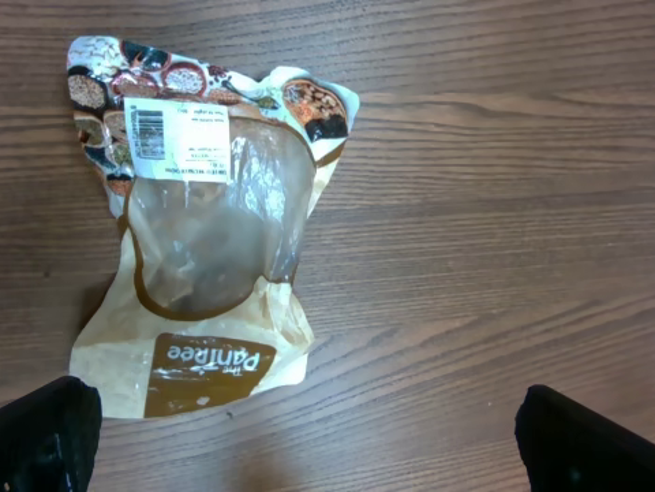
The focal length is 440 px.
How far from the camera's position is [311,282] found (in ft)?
1.009

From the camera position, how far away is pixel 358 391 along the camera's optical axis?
34.1 centimetres

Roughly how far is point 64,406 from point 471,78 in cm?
30.0

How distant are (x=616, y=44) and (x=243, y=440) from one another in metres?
0.395

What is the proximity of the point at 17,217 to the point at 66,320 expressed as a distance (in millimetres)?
69

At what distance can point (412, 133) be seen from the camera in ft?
0.985

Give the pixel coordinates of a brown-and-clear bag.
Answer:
(208, 260)

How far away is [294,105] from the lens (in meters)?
0.237

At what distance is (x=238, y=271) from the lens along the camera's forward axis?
0.247 m

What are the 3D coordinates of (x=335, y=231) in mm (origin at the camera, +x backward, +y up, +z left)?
(-303, 10, -5)

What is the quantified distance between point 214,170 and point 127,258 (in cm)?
8.9

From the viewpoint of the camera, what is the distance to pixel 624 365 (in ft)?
1.346

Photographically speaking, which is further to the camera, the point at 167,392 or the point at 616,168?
the point at 616,168

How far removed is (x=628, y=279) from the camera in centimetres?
38.5

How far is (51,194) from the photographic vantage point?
9.81 inches

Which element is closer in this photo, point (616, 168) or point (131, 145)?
point (131, 145)

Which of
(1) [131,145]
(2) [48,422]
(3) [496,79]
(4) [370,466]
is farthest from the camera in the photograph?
(4) [370,466]

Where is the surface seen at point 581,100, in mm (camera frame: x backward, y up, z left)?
(-330, 106, -185)
